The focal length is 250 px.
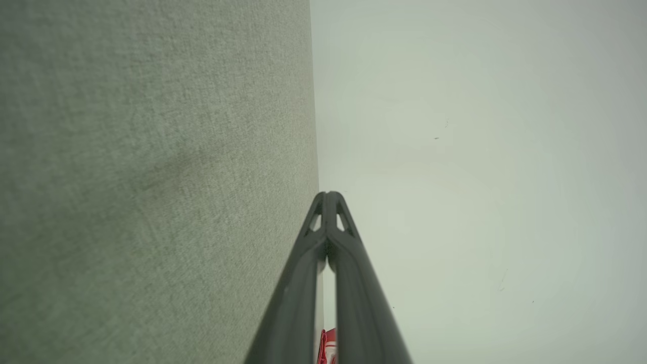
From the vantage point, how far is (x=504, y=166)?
382mm

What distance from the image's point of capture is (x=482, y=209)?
0.401m

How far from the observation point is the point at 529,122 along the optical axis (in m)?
0.378

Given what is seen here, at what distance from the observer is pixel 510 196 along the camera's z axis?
0.398 m
